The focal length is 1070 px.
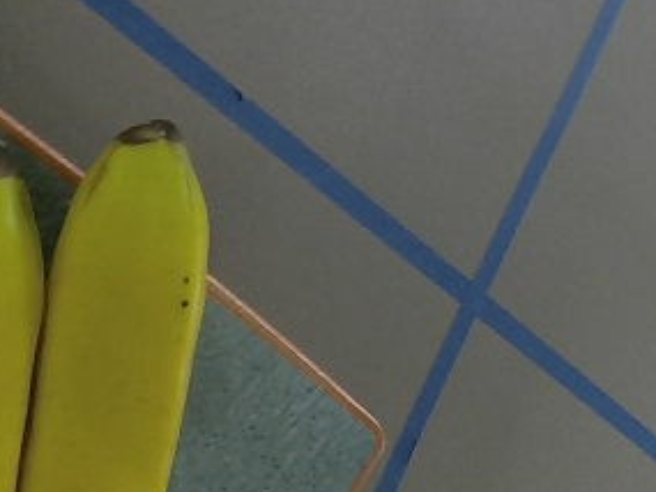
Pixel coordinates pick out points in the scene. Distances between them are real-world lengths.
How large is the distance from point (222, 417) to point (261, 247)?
8.4 centimetres

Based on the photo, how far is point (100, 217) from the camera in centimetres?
23.2

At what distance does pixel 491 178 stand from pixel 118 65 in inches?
6.54

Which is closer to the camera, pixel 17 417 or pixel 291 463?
pixel 17 417

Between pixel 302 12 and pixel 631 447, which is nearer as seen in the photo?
pixel 302 12

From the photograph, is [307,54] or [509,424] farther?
[509,424]

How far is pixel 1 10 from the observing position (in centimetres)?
30.2

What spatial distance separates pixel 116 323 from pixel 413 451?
0.678ft

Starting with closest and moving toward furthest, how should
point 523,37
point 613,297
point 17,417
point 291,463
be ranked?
point 17,417, point 291,463, point 523,37, point 613,297

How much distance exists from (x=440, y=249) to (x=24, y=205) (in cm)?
21.2

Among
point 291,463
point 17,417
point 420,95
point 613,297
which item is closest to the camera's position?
point 17,417

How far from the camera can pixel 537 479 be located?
461 millimetres

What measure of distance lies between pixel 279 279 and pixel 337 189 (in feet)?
0.129

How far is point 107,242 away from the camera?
23.2 centimetres

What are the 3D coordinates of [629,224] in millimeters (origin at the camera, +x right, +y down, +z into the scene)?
(136, -10, 485)

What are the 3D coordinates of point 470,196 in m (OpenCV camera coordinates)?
(0.056, -0.019, 0.421)

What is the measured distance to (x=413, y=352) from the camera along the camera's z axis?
1.345ft

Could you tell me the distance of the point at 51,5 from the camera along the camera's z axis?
0.312 metres

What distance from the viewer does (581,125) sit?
458mm

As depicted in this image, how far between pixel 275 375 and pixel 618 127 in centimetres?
24.4

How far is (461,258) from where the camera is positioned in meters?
0.422

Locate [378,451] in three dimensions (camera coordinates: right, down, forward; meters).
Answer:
(0.015, 0.060, 0.310)

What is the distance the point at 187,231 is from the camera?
23.7 cm
